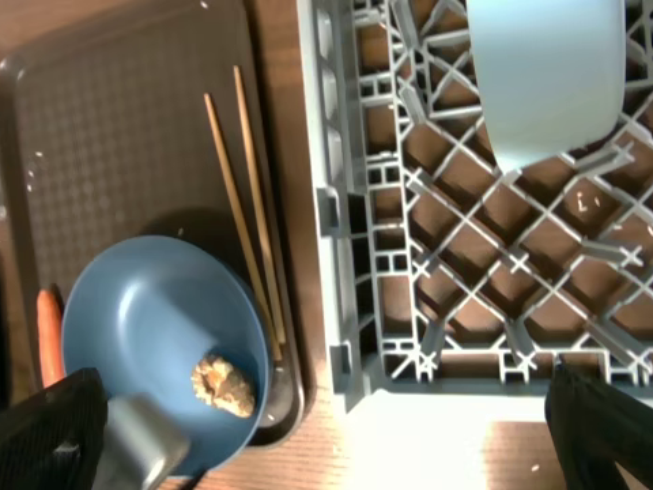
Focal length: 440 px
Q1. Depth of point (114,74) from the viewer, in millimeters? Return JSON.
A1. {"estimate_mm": 420}

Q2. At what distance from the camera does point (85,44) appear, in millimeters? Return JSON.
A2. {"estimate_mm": 428}

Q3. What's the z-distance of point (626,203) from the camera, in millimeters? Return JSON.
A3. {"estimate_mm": 292}

